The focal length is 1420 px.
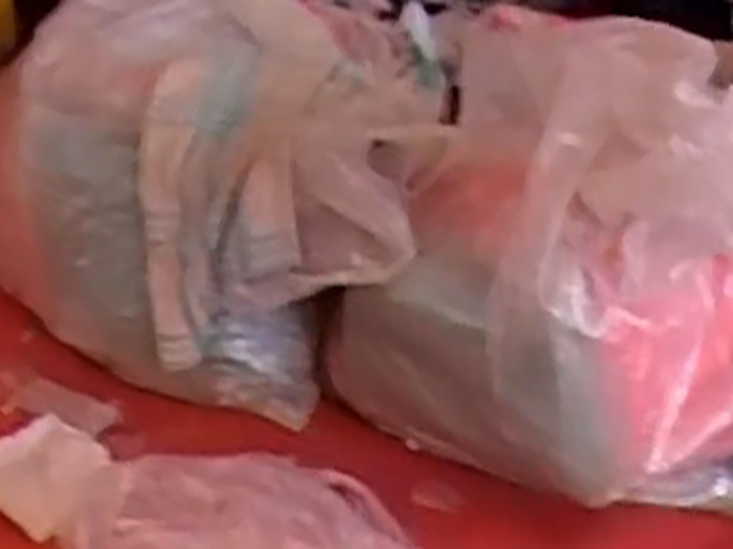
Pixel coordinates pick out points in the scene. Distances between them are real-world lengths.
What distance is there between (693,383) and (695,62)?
12.75 inches

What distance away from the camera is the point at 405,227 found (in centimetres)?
125.5

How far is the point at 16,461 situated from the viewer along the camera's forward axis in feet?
3.983

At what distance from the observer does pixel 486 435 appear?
123.4cm

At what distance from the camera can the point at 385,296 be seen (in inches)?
48.71

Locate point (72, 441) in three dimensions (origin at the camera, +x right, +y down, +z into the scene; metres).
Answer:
(-0.253, 0.144, 1.227)

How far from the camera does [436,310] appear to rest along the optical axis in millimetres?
1227

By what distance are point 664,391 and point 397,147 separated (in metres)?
0.327

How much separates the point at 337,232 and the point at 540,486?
0.953 ft

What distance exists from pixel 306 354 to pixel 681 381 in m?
0.378

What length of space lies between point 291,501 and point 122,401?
0.325 metres

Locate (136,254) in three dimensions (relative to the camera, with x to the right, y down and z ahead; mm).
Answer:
(-218, -19, 1358)

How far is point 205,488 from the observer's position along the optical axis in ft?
3.746

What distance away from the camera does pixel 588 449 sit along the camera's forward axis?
122.7 cm

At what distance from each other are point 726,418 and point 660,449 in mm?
69

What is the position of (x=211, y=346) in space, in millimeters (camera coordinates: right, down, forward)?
(-150, 71, 1382)

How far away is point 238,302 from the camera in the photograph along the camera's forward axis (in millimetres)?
1330

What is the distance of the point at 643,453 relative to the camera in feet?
4.088
